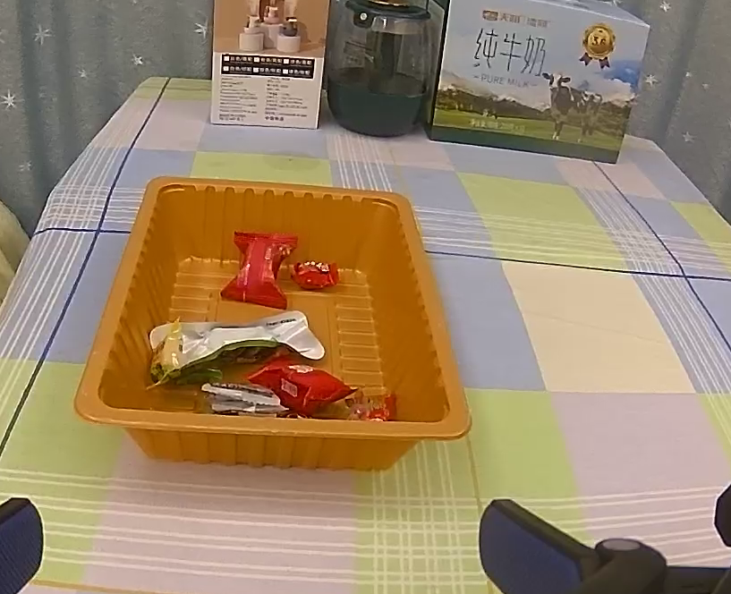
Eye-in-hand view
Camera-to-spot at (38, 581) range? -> about 30.2 cm
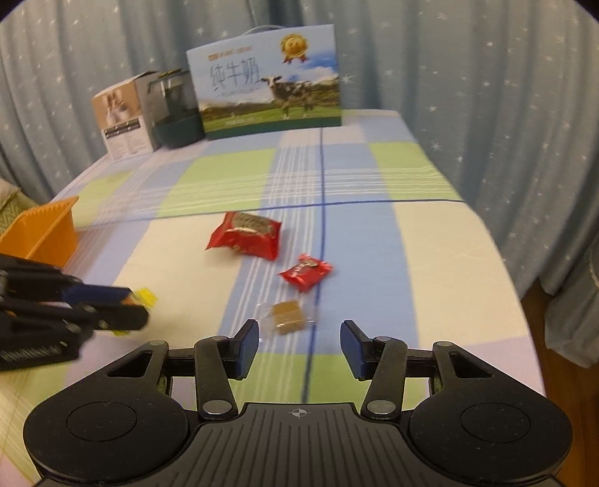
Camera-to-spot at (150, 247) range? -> about 29.4 cm
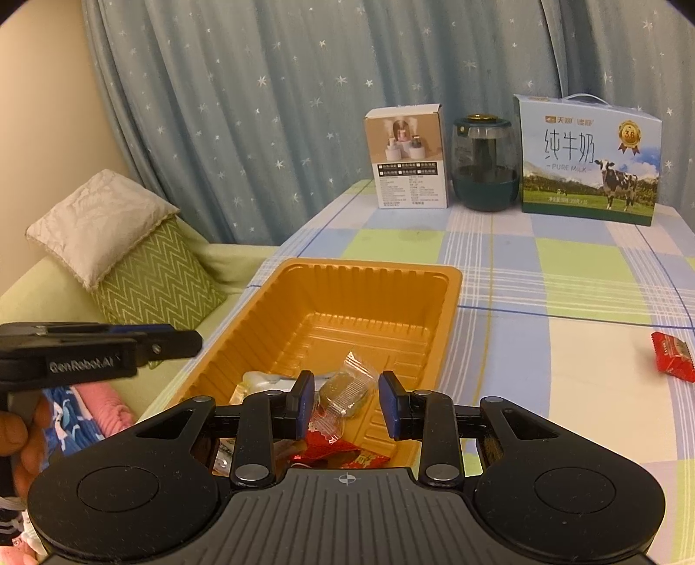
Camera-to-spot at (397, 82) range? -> about 63.5 cm
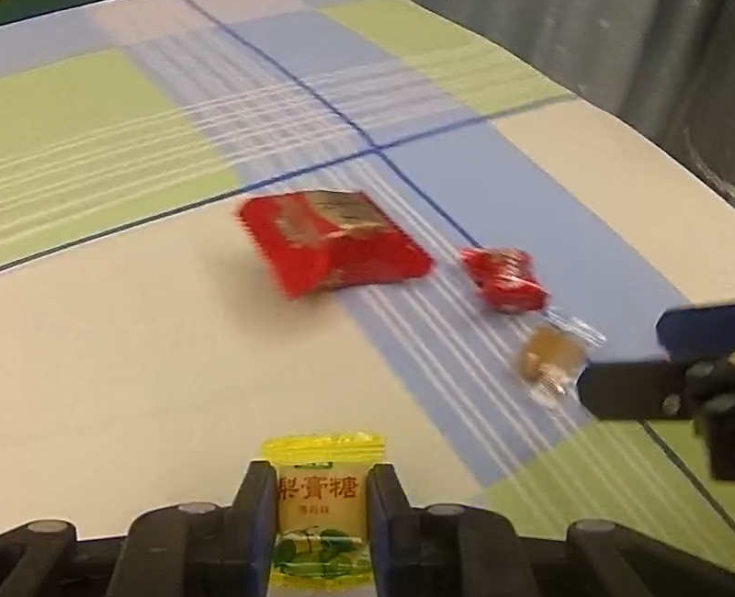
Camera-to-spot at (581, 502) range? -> about 21.5 cm
